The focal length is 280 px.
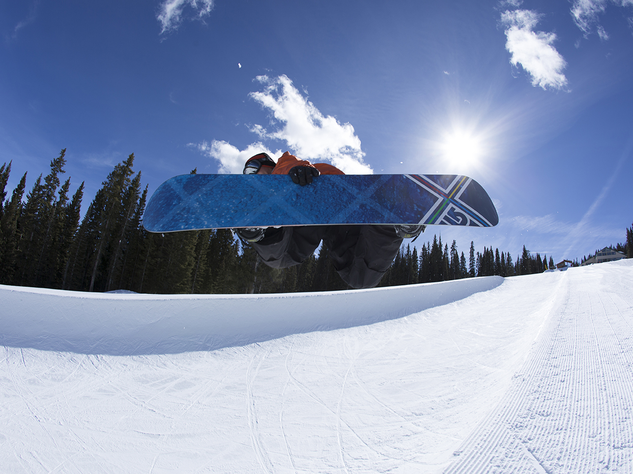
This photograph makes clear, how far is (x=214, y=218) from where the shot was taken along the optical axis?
3.24 metres

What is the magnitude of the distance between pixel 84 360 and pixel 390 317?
356 cm

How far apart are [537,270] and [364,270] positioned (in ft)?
293

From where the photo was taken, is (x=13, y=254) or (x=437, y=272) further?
(x=437, y=272)

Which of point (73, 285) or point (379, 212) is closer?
point (379, 212)

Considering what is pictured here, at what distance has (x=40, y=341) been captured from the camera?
2.84m

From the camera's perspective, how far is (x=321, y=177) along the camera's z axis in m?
3.49

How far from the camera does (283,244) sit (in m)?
3.78

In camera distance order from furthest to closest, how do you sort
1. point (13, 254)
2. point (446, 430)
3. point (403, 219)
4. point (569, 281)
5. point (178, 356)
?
point (13, 254), point (569, 281), point (403, 219), point (178, 356), point (446, 430)

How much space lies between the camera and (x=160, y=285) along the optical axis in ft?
73.7

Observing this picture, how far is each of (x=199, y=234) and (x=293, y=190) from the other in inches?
907

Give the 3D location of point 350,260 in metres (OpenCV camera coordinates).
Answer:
(0.51, 0.33, 4.11)

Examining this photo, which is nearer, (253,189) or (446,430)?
(446,430)

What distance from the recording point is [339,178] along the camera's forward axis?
3478 millimetres

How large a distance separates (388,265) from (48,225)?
3141 cm

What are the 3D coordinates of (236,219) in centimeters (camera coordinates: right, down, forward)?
(-89, -20, 324)

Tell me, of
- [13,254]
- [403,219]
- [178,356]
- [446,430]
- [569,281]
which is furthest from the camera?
[13,254]

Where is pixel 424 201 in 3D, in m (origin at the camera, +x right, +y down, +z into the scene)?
(1.31, -0.43, 3.38)

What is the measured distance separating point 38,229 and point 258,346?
103 feet

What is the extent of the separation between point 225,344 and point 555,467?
274 centimetres

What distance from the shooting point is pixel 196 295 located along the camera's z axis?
3.50 metres

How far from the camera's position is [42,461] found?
1.39 m

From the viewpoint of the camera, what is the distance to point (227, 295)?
3984mm
